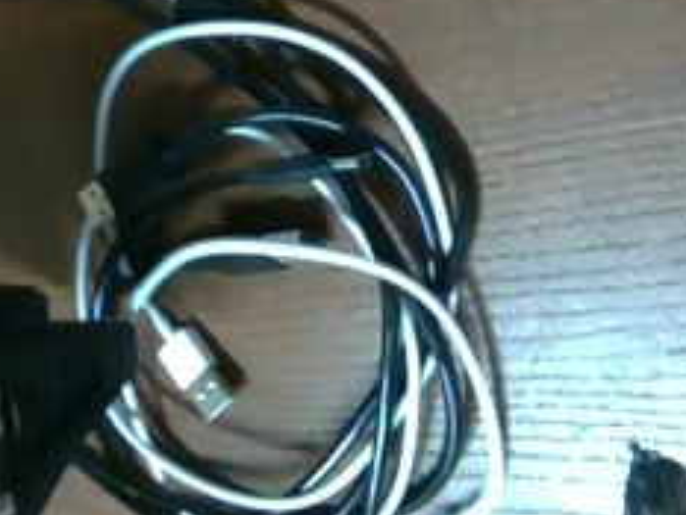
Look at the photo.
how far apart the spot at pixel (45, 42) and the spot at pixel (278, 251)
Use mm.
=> 101
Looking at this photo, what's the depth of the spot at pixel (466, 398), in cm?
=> 25.4
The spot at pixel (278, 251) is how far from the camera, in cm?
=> 25.5
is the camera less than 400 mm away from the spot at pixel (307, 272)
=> yes
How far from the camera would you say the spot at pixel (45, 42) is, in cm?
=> 28.4
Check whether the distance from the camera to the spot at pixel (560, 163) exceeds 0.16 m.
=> yes
